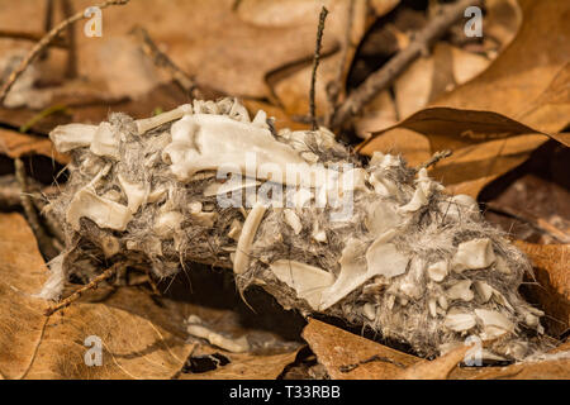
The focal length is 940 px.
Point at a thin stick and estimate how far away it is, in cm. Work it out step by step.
Position in the image: (316, 66)
Opposite edges: (313, 129), (323, 6)
Span in pixels = sqrt((323 - 313)**2 + (129 - 6)**2) = 123 px
Real span ~ 2.2 cm
Distance from the camera = focal length * real span / span in pixels = 940 * 2.2 / 123 = 16.8 cm
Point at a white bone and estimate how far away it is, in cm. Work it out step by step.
Position in the image: (224, 147)
Opposite edges: (169, 144), (305, 162)
Span in pixels = sqrt((305 - 169)**2 + (162 - 144)**2) = 137 px
Real span ~ 2.2 cm
Distance from the camera = focal length * real span / span in pixels = 940 * 2.2 / 137 = 15.1 cm
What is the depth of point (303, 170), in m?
0.149
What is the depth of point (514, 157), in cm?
17.6
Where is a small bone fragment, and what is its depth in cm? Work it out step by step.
Position in the image: (247, 238)
Opposite edges: (236, 274), (259, 203)
Span in pixels = sqrt((259 - 236)**2 + (274 - 203)**2) = 75 px
Real span ~ 1.2 cm
Distance from the camera = focal length * real span / span in pixels = 940 * 1.2 / 75 = 15.0 cm
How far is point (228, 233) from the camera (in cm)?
14.9
